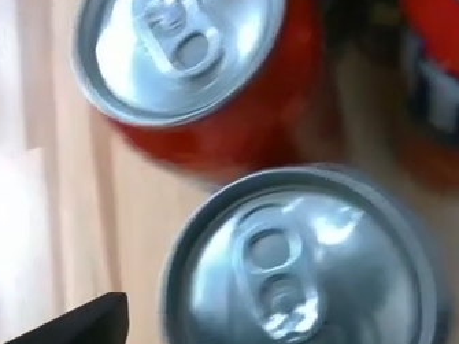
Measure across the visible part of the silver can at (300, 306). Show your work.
Physical size ≈ 5.9 cm
Edge pixels: (162, 306), (447, 306)
Size in the image = 447 - 162 = 285 px
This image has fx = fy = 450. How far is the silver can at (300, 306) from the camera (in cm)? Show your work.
Distance from the camera = focal length · physical size / size in the image = 450 · 5.9 / 285 = 9.3 cm
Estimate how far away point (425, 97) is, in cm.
11.6
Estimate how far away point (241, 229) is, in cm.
9.6
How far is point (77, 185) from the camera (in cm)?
30.8
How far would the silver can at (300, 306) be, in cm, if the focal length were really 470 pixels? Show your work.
Distance from the camera = focal length · physical size / size in the image = 470 · 5.9 / 285 = 9.7 cm
